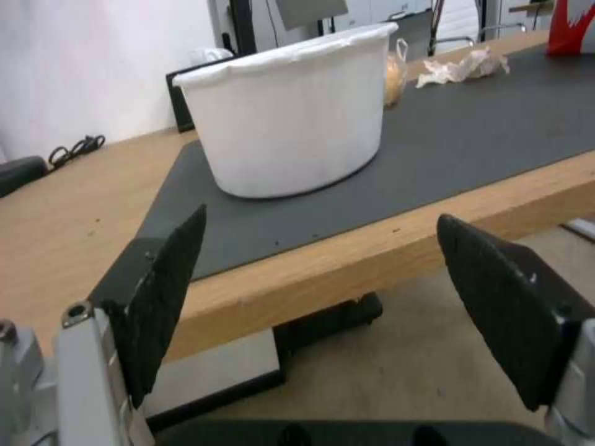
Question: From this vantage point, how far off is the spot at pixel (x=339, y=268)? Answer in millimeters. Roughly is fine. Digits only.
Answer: 201

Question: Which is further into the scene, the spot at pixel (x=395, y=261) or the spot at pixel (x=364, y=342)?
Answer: spot at pixel (x=364, y=342)

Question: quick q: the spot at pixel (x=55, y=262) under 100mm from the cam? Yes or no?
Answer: no

